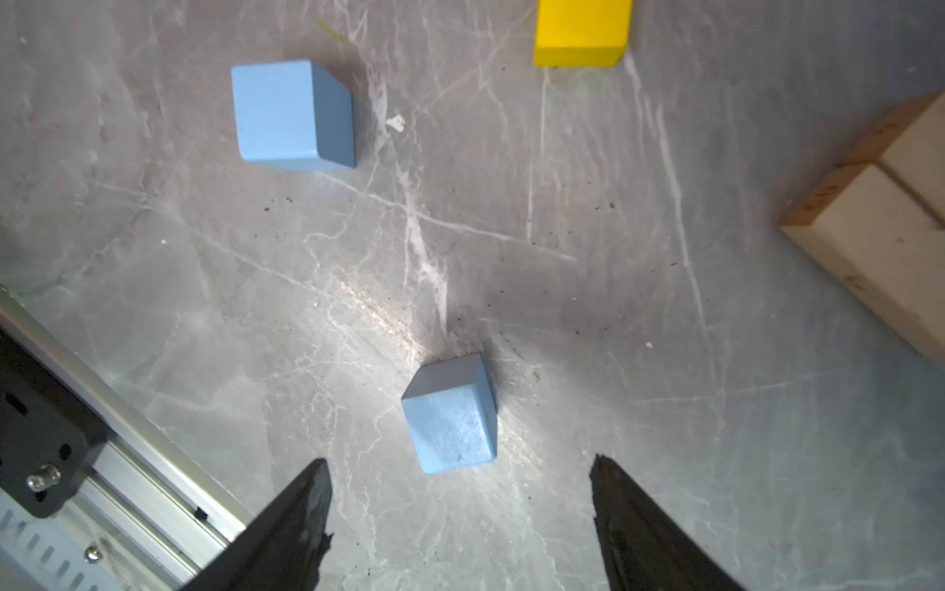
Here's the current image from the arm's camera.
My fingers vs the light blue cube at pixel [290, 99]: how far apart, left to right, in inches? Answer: Relative to the jaws, the side-to-side position of the light blue cube at pixel [290, 99] is 2.2 in left.
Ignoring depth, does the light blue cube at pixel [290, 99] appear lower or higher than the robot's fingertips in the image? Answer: In the image, the light blue cube at pixel [290, 99] appears higher than the robot's fingertips.
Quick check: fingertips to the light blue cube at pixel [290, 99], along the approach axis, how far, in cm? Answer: Looking down the gripper's axis, the fingertips are behind the light blue cube at pixel [290, 99] by 6.6 cm.
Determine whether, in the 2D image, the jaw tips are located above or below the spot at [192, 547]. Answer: In the 2D image, the jaw tips are above the spot at [192, 547].
